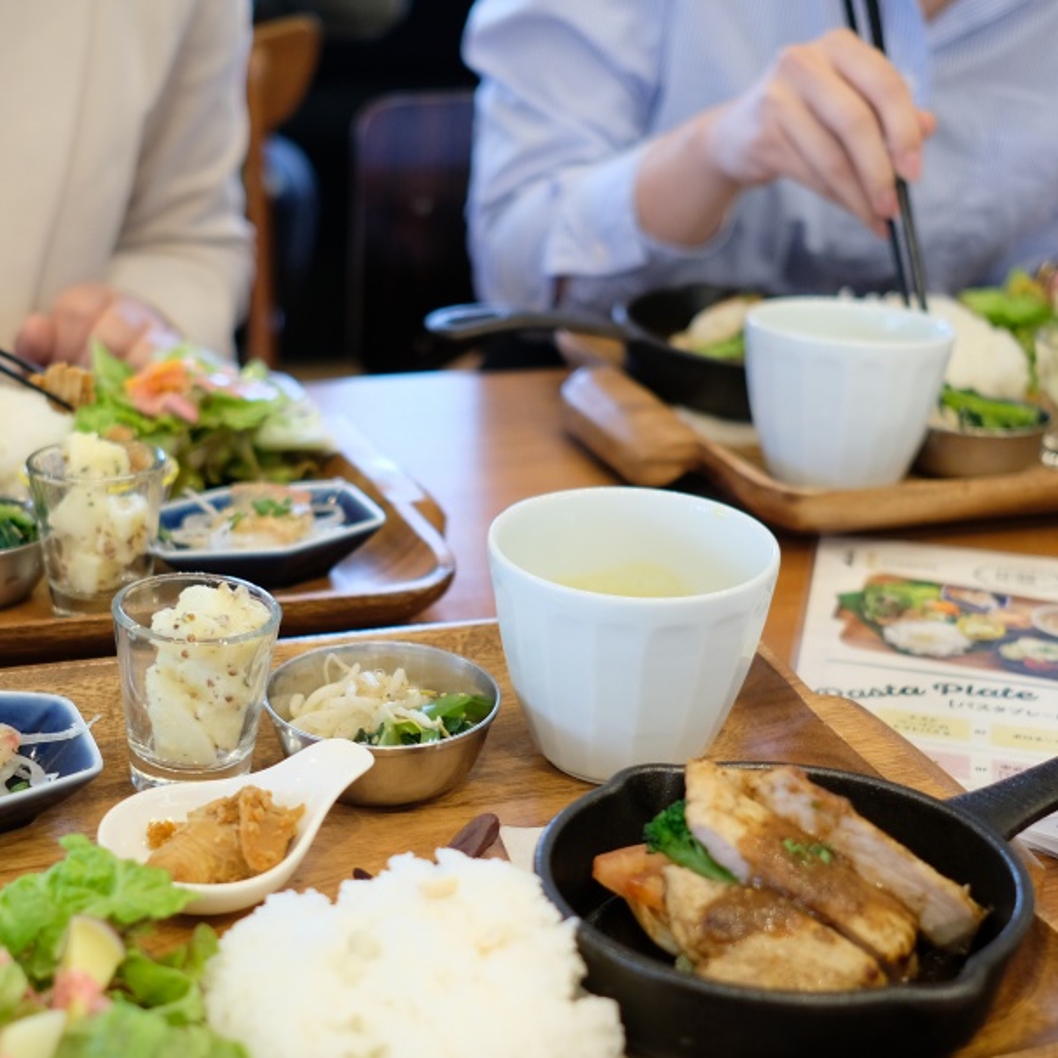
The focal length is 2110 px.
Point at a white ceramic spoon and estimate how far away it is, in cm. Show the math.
Pixel: (276, 779)
Opposite edges: (119, 858), (370, 767)
Span in the image = √((370 − 119)² + (858 − 767)²) = 267 px
Real span ≈ 7.5 cm
Distance from the camera = focal length × real span / span in the image = 2110 × 7.5 / 267 = 59.3 cm
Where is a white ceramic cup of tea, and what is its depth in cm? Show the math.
Pixel: (629, 620)
Opposite edges: (583, 779), (666, 491)
Span in the image = √((666 − 583)² + (779 − 491)²) = 300 px
Real span ≈ 8.8 cm
Distance from the camera = focal length × real span / span in the image = 2110 × 8.8 / 300 = 61.9 cm
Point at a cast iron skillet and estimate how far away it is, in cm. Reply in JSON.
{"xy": [835, 1016], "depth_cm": 48.2}
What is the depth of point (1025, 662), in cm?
74.5
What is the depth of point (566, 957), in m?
0.51
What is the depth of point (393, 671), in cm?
66.1
